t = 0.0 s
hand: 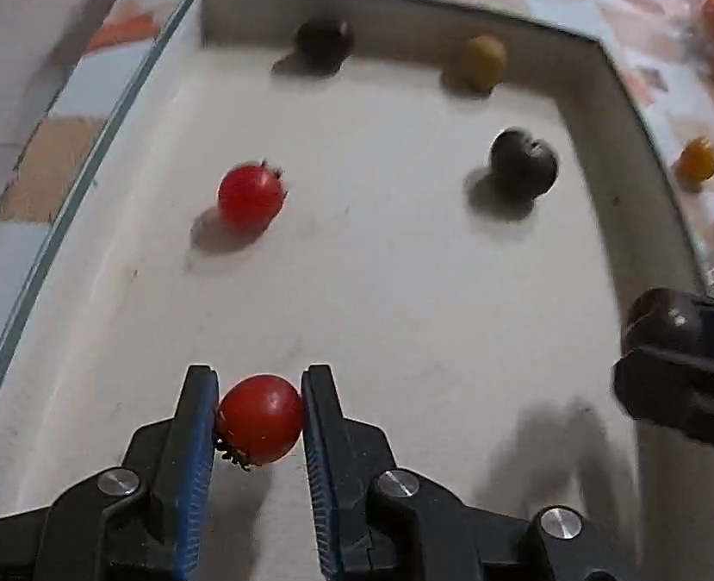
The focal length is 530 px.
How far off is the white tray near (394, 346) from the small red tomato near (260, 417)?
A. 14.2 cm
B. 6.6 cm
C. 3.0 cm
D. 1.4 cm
B.
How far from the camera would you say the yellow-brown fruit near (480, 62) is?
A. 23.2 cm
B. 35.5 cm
A.
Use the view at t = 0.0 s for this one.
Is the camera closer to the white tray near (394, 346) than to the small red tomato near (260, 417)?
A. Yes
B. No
B.
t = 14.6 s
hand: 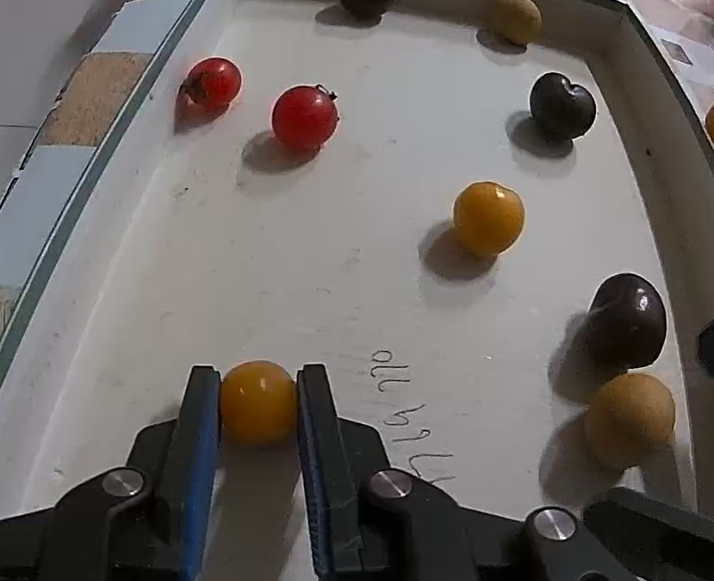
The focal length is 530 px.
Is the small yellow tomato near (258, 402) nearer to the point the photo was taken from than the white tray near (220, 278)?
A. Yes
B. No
A.
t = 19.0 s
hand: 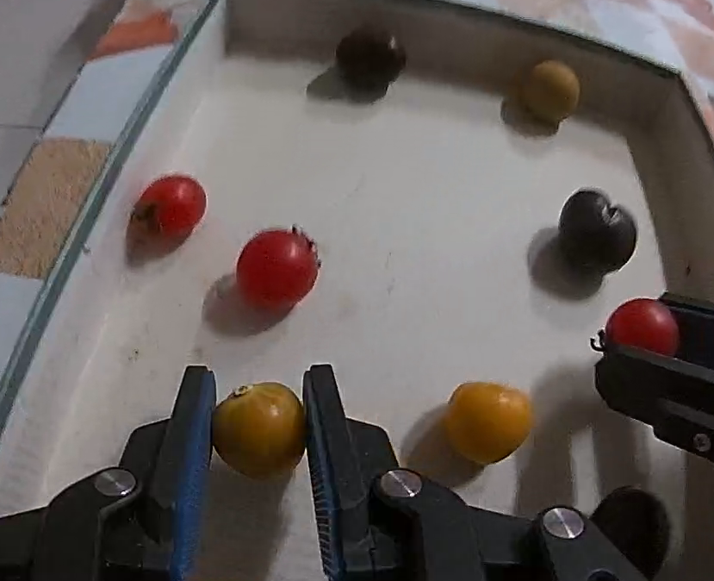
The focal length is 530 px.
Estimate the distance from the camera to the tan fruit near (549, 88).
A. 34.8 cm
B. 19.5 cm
B.
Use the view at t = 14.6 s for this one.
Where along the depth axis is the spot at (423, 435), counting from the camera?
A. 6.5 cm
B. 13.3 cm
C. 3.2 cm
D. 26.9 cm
B.
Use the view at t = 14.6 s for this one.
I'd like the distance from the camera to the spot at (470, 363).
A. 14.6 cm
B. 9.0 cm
A.
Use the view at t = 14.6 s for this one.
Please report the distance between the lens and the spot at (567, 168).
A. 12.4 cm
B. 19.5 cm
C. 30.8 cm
B.
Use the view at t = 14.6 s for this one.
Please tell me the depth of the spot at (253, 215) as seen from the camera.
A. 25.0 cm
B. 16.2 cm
B.
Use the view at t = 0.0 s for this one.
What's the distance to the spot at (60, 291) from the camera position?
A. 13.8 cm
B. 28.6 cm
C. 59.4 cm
A.
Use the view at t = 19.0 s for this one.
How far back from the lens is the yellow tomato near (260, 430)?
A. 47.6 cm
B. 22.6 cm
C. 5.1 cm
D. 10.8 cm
D.
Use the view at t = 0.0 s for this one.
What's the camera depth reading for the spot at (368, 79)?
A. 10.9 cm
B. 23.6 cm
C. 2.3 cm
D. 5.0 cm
B.
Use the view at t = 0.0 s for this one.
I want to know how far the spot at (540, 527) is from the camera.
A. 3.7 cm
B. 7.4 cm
B.
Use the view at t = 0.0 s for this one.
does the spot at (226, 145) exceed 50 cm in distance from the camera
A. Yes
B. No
B.
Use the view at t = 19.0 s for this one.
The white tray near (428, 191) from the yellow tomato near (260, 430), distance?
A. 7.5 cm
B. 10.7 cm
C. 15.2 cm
B.
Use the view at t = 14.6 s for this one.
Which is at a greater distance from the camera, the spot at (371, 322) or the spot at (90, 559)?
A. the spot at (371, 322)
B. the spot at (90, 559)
A.
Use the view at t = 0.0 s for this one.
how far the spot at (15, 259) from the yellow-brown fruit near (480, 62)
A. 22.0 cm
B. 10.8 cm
A.
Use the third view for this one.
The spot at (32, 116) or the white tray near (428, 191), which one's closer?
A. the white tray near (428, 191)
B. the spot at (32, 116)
A.
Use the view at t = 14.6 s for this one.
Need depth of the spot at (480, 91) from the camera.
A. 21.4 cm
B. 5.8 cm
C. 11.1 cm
A.
